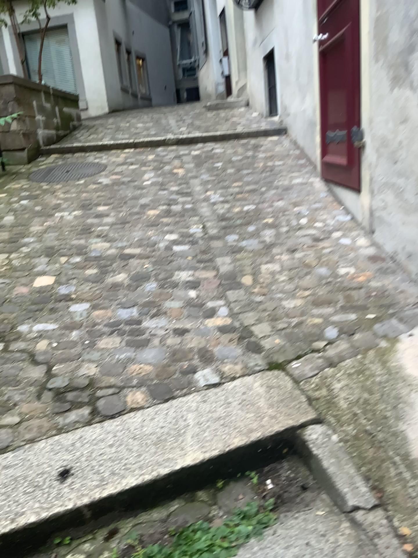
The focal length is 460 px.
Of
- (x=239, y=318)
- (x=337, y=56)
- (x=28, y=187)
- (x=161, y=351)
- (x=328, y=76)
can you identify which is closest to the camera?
(x=161, y=351)

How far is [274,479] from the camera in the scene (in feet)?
4.58

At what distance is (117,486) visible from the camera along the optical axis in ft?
4.16

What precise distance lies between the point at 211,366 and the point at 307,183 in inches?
91.7

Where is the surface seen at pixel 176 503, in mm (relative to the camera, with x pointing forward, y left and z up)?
(1334, 92, -665)

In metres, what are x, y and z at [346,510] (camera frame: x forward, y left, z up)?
(1.22, -0.36, -0.63)

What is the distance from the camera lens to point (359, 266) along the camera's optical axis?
7.68 feet

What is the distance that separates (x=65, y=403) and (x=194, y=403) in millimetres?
447

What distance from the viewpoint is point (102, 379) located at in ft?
5.68

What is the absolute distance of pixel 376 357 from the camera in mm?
1732

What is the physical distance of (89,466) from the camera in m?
1.34

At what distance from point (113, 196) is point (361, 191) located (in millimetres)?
2101

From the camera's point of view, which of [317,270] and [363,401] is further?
[317,270]

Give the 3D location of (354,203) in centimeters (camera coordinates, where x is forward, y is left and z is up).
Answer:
(261, -83, 40)

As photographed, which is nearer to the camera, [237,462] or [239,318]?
[237,462]

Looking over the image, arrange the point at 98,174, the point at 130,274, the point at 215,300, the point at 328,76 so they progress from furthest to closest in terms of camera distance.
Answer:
the point at 98,174, the point at 328,76, the point at 130,274, the point at 215,300

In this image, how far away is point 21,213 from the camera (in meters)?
3.49

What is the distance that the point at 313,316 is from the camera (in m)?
2.03

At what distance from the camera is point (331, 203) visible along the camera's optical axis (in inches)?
126

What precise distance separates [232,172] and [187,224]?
131cm

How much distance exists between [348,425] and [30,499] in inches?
38.0

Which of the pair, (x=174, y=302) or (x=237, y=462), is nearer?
(x=237, y=462)

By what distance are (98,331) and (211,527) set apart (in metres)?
1.04
